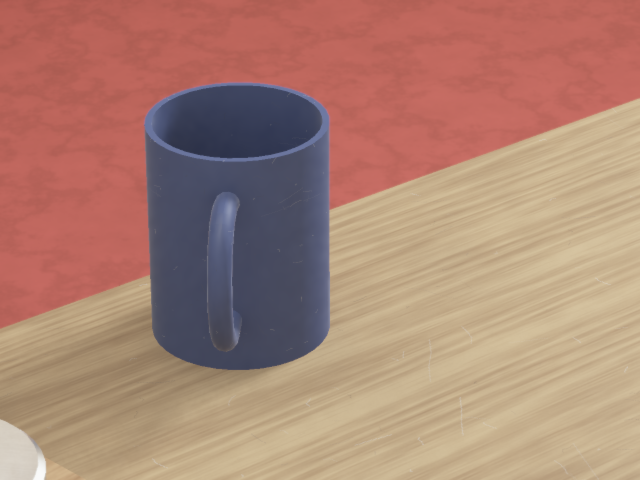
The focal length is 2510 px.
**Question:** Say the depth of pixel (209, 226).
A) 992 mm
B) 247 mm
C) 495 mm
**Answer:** A

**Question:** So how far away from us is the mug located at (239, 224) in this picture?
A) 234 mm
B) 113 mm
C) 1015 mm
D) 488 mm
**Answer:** C

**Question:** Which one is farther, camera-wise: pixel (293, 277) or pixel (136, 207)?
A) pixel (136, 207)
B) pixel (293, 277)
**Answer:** A

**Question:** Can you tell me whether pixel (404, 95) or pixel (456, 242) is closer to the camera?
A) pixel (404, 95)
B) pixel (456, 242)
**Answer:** B

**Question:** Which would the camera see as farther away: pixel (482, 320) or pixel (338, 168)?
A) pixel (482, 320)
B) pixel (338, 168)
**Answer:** B

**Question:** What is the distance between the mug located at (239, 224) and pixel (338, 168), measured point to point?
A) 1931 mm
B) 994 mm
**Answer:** A

